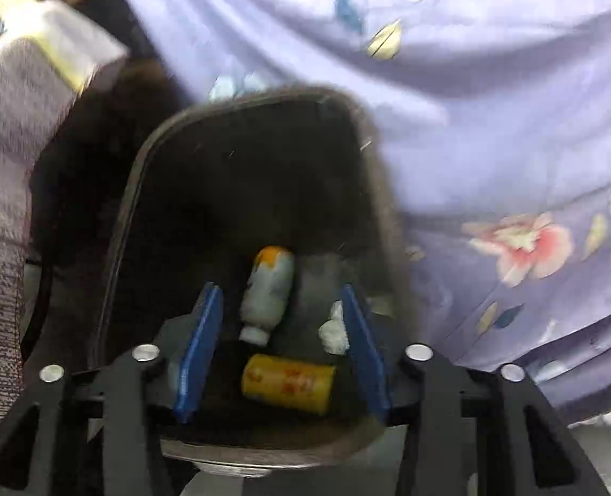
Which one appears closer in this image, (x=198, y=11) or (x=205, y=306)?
(x=205, y=306)

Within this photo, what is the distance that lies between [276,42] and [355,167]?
219mm

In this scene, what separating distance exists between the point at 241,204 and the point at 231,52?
23.2 centimetres

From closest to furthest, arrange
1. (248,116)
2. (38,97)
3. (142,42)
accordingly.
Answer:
(38,97) < (248,116) < (142,42)

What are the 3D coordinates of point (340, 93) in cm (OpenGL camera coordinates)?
(3.2, 13.4, -26.5)

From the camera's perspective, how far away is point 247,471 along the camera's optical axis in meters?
0.148

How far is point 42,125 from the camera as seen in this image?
16.2 cm

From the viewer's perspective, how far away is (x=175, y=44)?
40.6 centimetres

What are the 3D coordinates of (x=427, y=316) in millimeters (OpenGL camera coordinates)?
(195, -113, -498)

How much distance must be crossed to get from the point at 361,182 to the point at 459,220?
19.6 centimetres

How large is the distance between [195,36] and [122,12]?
0.155 metres

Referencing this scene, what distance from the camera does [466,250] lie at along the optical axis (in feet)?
1.439

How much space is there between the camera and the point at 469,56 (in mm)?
230

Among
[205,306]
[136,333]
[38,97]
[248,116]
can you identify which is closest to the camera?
[205,306]

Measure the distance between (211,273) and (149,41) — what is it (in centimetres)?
38.5

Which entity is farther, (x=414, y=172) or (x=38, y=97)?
(x=414, y=172)

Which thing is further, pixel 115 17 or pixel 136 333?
pixel 115 17

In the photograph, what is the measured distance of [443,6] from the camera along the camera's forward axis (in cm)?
21.4

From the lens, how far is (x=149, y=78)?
1.632ft

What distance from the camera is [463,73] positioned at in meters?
0.251

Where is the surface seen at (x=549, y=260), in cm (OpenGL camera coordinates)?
(29.8, -2.6, -32.3)

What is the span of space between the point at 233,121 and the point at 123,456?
12.08 inches

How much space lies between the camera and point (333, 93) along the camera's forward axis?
10.48 inches
